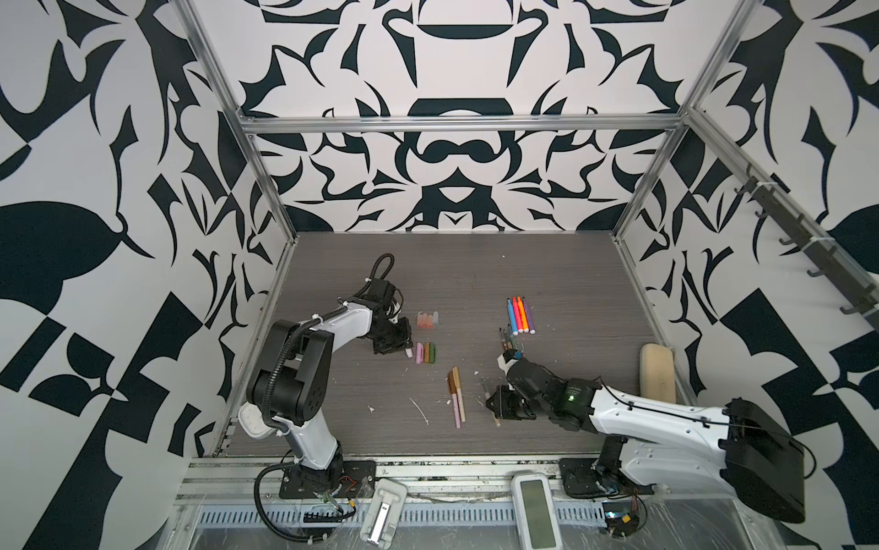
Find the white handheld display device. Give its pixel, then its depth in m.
(536, 517), 0.670 m
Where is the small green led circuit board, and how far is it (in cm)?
(620, 516), 71.8 cm
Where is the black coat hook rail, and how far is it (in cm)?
(826, 259), 55.7 cm
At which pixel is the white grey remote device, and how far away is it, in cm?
(382, 518), 68.8 cm
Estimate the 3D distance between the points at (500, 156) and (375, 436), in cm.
84.1
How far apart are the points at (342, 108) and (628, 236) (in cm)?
103.6
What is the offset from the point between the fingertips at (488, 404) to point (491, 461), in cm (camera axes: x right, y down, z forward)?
0.4, 11.7, -3.1
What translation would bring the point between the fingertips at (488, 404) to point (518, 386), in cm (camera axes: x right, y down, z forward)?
3.3, -9.9, -17.2
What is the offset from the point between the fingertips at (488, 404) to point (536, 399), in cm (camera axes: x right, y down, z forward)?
6.3, -8.1, -18.6
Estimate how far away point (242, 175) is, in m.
0.991
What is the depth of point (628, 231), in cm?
123.6
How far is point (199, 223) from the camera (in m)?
0.817
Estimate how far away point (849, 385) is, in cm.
57.1
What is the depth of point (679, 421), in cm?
48.4
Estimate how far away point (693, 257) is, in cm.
91.7
